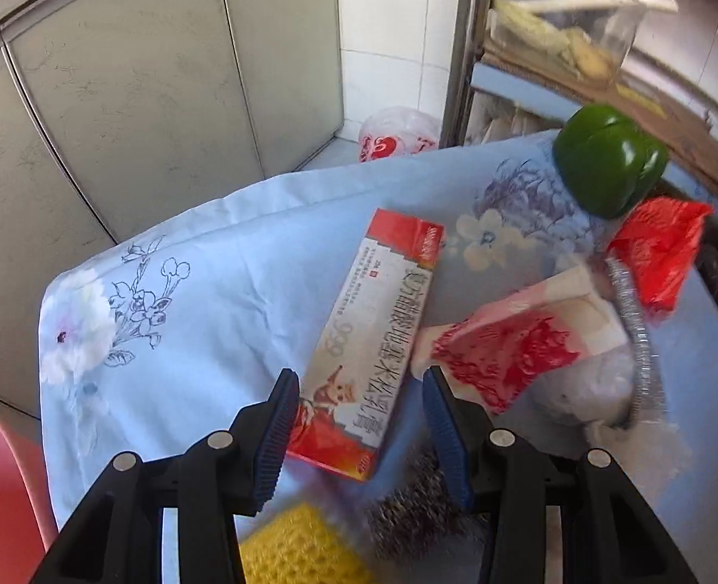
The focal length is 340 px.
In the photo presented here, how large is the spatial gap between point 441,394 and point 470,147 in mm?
215

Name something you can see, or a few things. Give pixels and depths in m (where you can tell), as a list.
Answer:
- bench (213, 293): 0.181 m
- yellow foam net (306, 571)
- steel scourer (415, 511): 0.093 m
- red-and-white box (374, 339): 0.143 m

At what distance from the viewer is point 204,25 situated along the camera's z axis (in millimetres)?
410

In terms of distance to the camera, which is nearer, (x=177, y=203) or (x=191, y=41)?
(x=191, y=41)

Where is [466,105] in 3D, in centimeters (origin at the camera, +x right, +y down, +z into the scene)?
(14.3, -25.1, 38.7)

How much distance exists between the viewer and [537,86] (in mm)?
302

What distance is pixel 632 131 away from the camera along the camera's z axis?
157 mm

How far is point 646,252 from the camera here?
0.130 m

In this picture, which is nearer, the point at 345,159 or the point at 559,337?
the point at 559,337

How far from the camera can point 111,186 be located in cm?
43.1

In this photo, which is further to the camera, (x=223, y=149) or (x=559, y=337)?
(x=223, y=149)

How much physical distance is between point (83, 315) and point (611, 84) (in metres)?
0.662

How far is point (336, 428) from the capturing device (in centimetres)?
12.4

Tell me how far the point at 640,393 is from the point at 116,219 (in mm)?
680

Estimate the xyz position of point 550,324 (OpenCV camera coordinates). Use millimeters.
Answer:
(78, 13, 122)

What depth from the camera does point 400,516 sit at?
9.3 cm

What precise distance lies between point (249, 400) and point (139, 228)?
546mm

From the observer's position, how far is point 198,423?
144 mm
